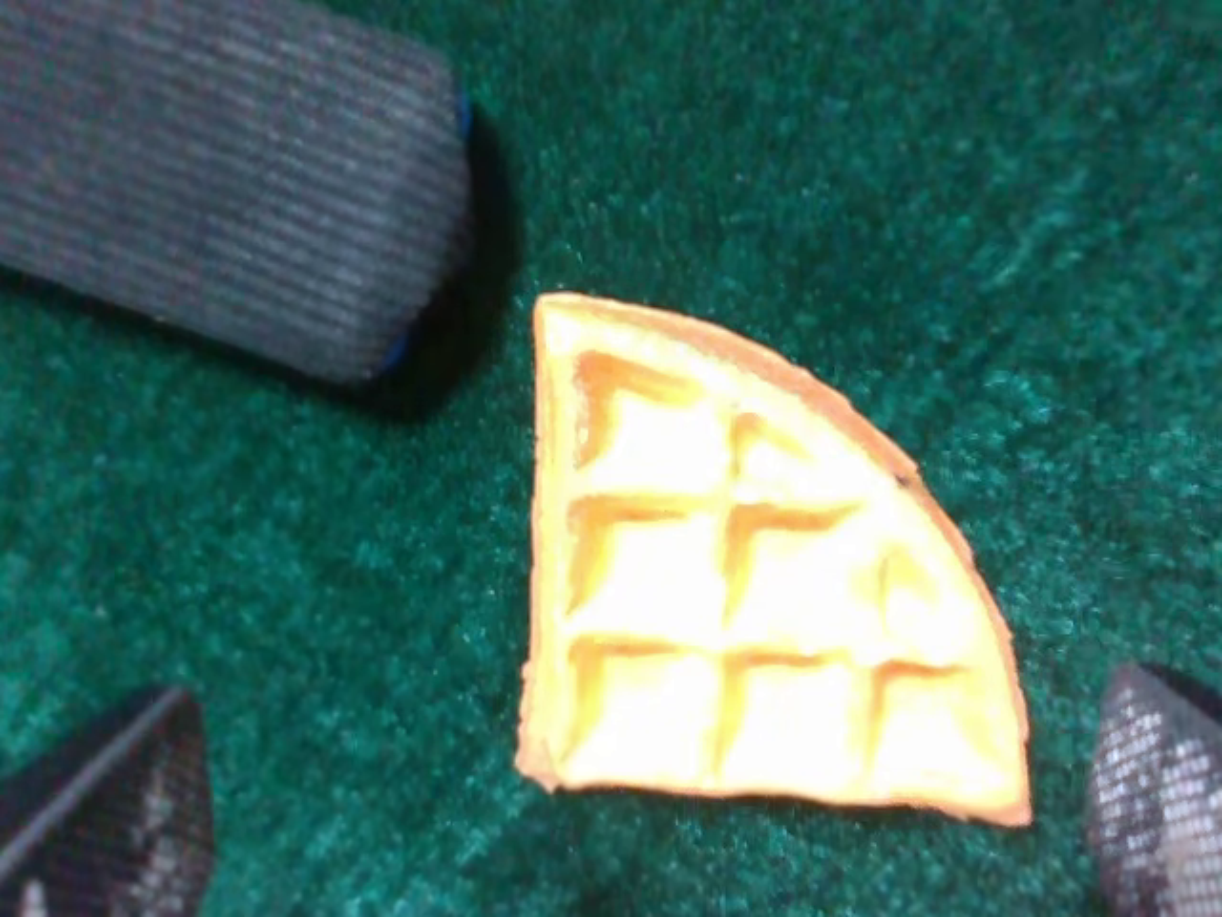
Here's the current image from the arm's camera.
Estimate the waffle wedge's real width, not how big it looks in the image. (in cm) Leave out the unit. 7
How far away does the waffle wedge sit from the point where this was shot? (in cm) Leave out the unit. 18
